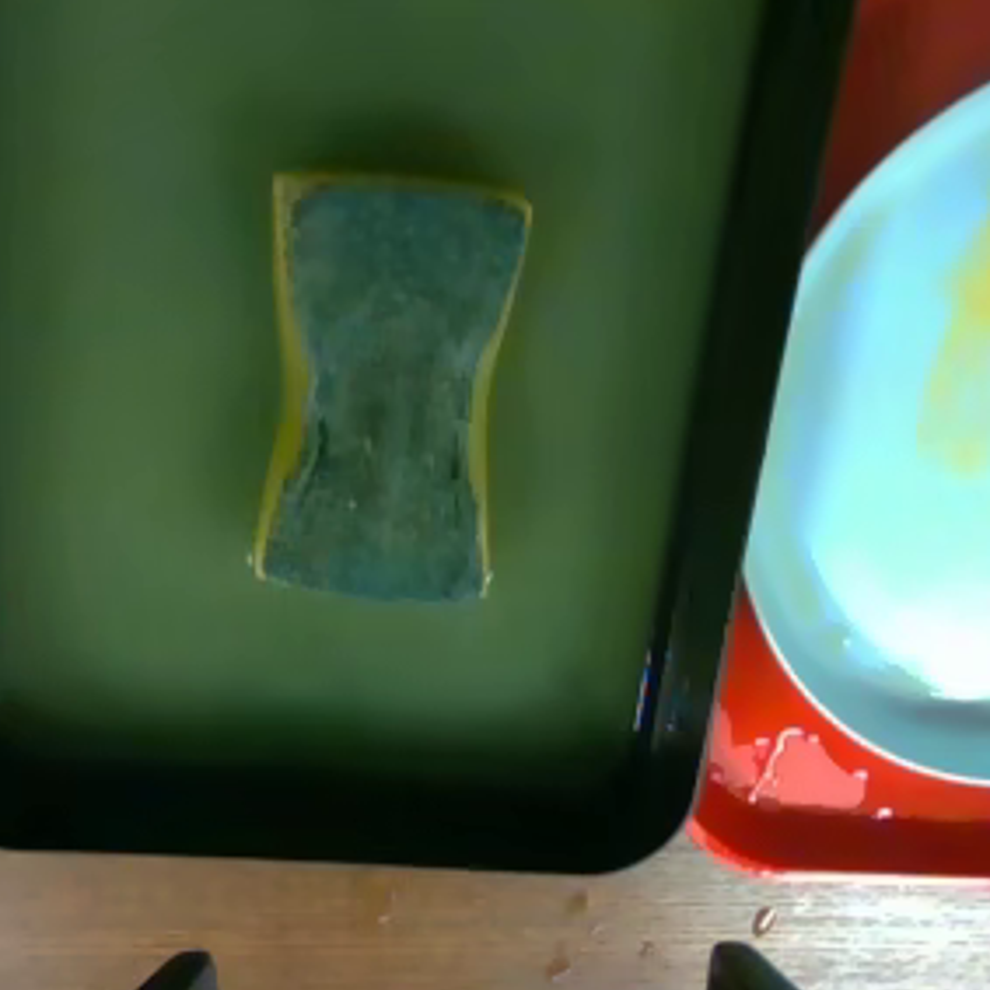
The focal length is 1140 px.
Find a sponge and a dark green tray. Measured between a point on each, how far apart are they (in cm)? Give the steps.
Sponge: pixel (393, 250), depth ≈ 24.1 cm
Dark green tray: pixel (550, 96), depth ≈ 25.5 cm
Gap in the image plane ≈ 5.2 cm
Depth gap = 25.5 − 24.1 = 1.4 cm
Total distance = √(gap in the image plane² + depth gap²) = √(5.2² + 1.4²) = 5.4 cm
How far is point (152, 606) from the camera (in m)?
0.285
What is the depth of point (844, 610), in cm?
30.8
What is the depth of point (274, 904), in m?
0.328
